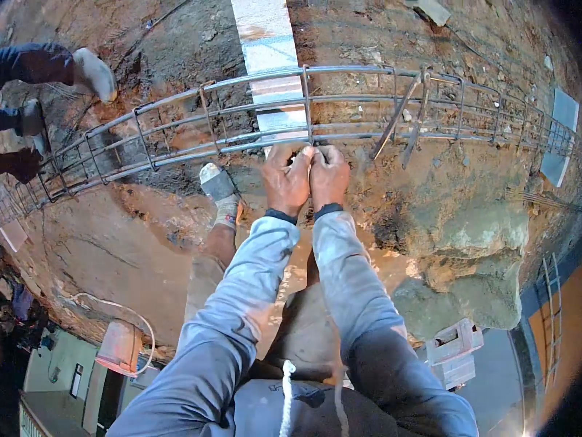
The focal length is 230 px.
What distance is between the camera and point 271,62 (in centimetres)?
35.2

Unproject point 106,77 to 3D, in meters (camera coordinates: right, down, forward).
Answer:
(-0.596, -0.466, 0.431)

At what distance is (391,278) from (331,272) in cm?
115.0

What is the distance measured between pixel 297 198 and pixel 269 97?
9.01 inches

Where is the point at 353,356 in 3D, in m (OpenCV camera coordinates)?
(0.091, 0.195, 0.265)

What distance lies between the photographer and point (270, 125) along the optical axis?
0.442m

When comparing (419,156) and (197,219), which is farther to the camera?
(197,219)

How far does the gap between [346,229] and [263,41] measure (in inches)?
14.47

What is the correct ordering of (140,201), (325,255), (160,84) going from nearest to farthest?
(325,255) → (160,84) → (140,201)

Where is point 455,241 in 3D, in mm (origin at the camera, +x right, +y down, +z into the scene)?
(728, 103, 787)

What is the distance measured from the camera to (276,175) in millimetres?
319

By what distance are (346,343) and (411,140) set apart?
0.380m

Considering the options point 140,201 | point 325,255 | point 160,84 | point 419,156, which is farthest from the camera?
point 140,201

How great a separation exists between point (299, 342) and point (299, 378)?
9.0 centimetres

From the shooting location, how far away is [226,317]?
0.268 m

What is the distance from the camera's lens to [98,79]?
1.387ft

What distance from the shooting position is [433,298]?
130.9cm

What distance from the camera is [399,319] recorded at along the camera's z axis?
0.276 meters

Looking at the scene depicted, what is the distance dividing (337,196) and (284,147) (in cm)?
11.3

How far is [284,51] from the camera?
0.337 metres

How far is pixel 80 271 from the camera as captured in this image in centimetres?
123.9

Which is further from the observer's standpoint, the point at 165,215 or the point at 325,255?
the point at 165,215

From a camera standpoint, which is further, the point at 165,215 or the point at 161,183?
the point at 165,215
